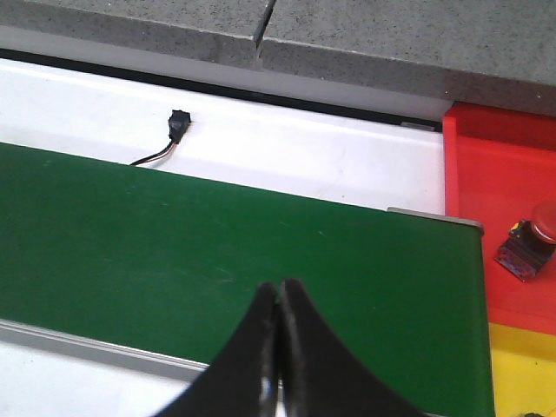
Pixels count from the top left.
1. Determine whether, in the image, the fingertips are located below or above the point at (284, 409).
In the image, the fingertips are above the point at (284, 409).
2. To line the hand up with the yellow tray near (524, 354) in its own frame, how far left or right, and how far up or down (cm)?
Move 20.3 cm to the right and 17.6 cm down.
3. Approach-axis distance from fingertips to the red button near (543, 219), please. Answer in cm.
22.6 cm in the pointing direction.
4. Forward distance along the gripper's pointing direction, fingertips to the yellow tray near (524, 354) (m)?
Still 0.194 m.
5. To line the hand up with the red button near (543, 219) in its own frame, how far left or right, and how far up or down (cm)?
The alignment correction needed for the red button near (543, 219) in the end effector's frame is 21.3 cm to the right and 6.8 cm down.
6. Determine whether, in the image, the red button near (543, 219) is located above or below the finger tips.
In the image, the red button near (543, 219) is above the finger tips.
